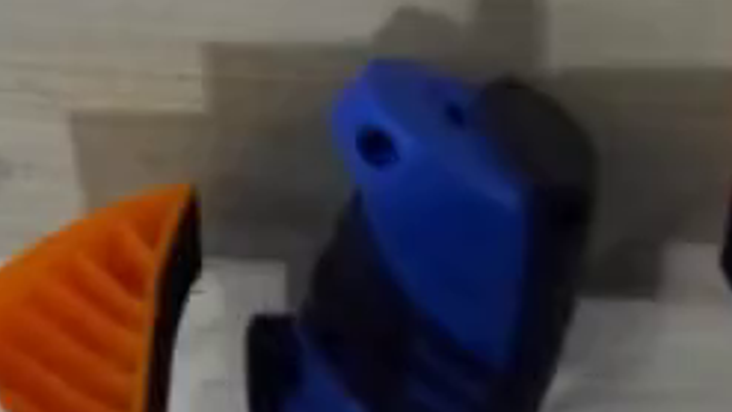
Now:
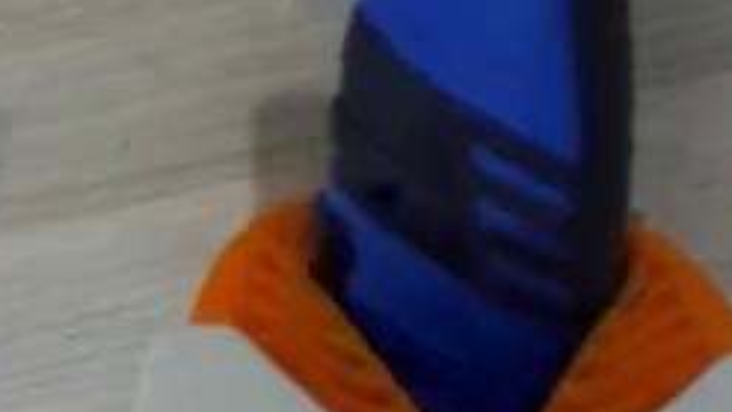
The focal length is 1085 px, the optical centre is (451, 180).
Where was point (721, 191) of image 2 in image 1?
[606, 382]
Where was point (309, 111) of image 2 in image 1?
[282, 235]
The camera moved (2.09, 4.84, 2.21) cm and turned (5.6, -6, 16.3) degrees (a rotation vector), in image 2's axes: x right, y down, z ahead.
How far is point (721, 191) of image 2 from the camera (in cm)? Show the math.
In image 1: (606, 382)
Lens distortion: small
Corrected for the turn = (606, 382) rotated by (-5.6, 6, -16.3) degrees = (796, 428)
Parallax in y = 428 − 191 = 237 px
Pixels from centre = 428 − 180 = 248 px
Depth = (focal length × move down − pixels from centre × move ahead) / parallax = (1085 × 4.84 − 248 × 2.21) / 237 = (5251.4 − 548.08) / 237 = 4703.32 / 237 = 19.8 cm
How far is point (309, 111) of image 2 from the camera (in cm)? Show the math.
In image 1: (282, 235)
Lens distortion: small
Corrected for the turn = (282, 235) rotated by (-5.6, 6, -16.3) degrees = (431, 369)
Parallax in y = 369 − 111 = 258 px
Pixels from centre = 369 − 180 = 189 px
Depth = (focal length × move down − pixels from centre × move ahead) / parallax = (1085 × 4.84 − 189 × 2.21) / 258 = (5251.4 − 417.69) / 258 = 4833.71 / 258 = 18.7 cm
